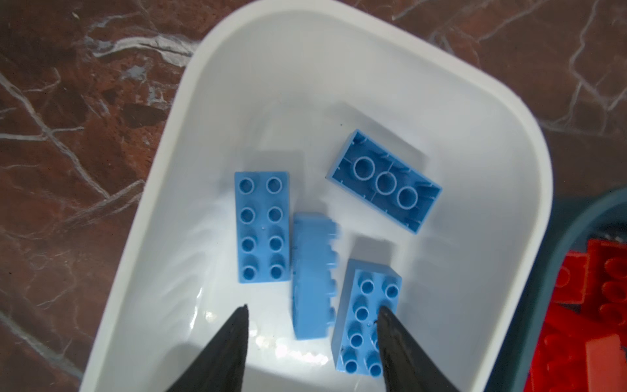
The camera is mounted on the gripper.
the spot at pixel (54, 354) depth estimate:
0.150 m
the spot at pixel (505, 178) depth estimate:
0.106 m
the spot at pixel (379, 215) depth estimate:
0.156 m
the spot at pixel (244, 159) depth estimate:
0.147 m
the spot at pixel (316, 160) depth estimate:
0.151 m
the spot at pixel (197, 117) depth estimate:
0.092 m
